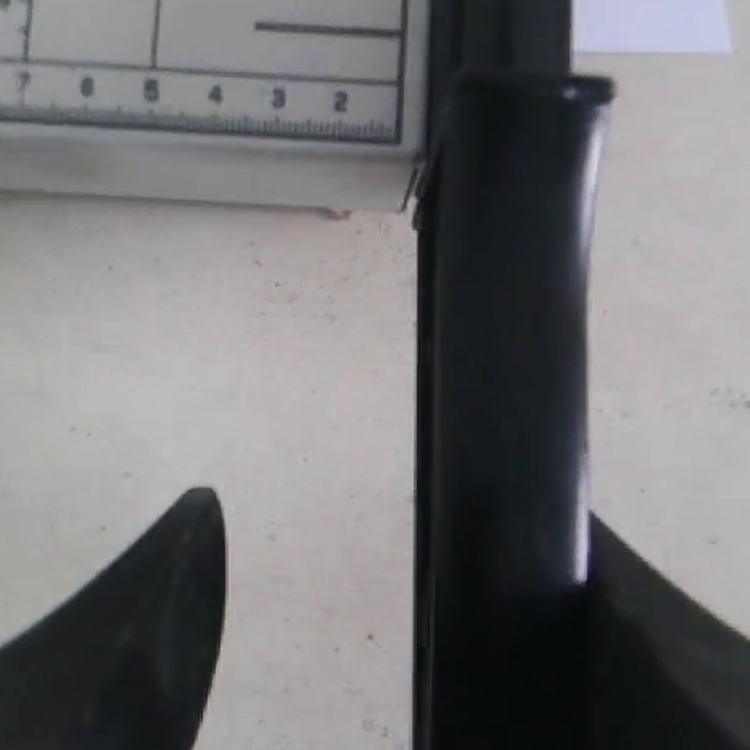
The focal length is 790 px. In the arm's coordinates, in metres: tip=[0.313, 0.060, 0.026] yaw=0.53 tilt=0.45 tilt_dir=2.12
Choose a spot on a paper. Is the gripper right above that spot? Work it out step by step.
Paper: at (623, 13)
Going straight down, the gripper lands at: (370, 506)
Gap right in the image ≈ 0.052 m
Gap up in the image ≈ 0.104 m
Image right, in the arm's axes = (cos(yaw), sin(yaw)) = (cos(0.53), sin(0.53)) = (0.863, 0.506)
Image up, in the arm's axes = (-sin(yaw), cos(yaw)) = (-0.506, 0.863)
Move = gap right × image right + gap up × image up = 0.052 × (0.863, 0.506) + 0.104 × (-0.506, 0.863) = (-0.008, 0.116) m
New position = tip + move = (0.313, 0.060) + (-0.008, 0.116) = (0.305, 0.176) m
Distance to move = √((-0.008)² + 0.116²) = 0.116 m
Lined up (within 0.02 m)? 0.116 ≥ 0.02, so no
